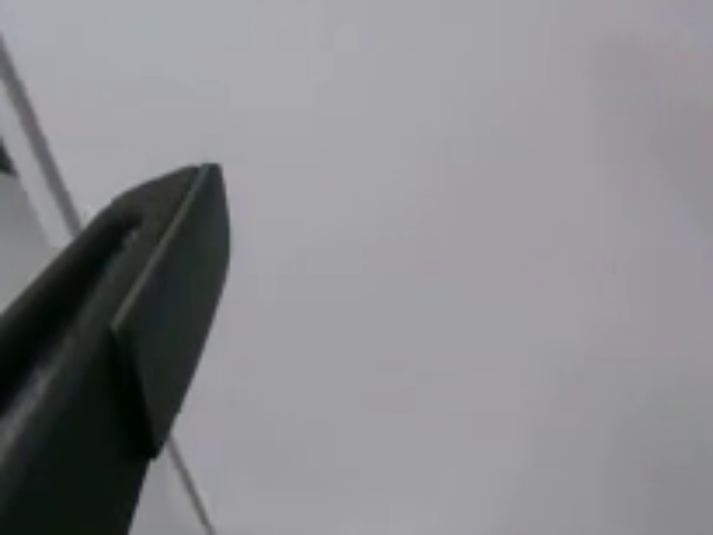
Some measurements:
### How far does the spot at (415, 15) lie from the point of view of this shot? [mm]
263

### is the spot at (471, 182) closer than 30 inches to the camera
Yes

